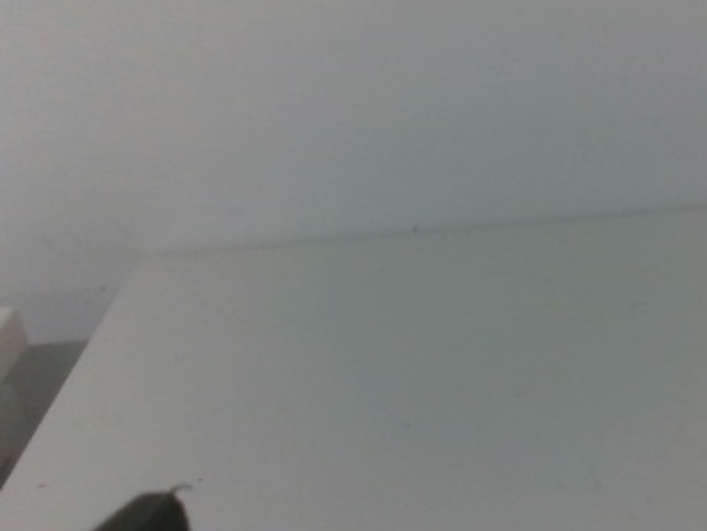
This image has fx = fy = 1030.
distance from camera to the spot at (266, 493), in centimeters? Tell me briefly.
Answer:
The depth is 43.6 cm.
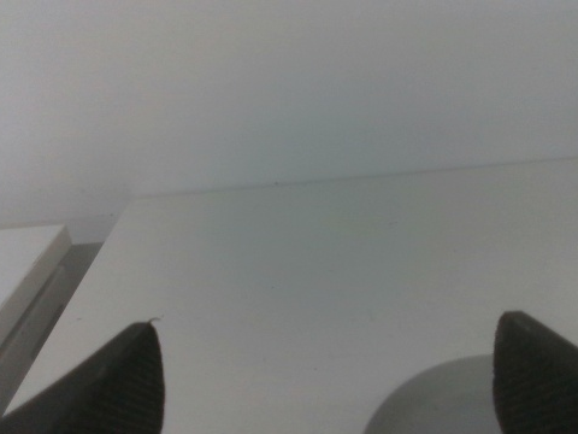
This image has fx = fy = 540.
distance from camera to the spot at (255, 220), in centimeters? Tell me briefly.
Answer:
The depth is 58.1 cm.
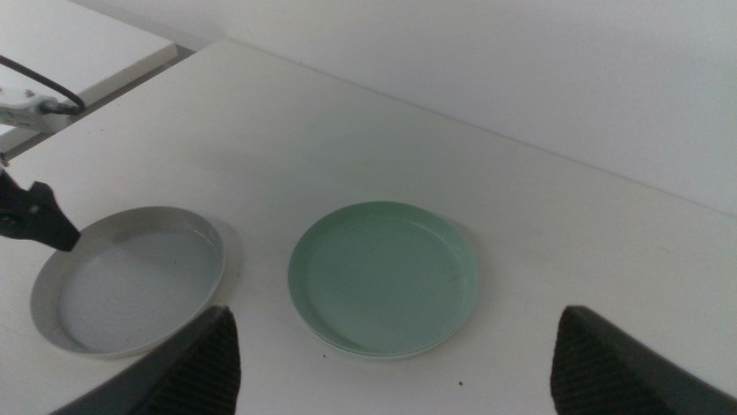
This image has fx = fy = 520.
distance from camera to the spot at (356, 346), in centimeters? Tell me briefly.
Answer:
The depth is 47.9 cm.
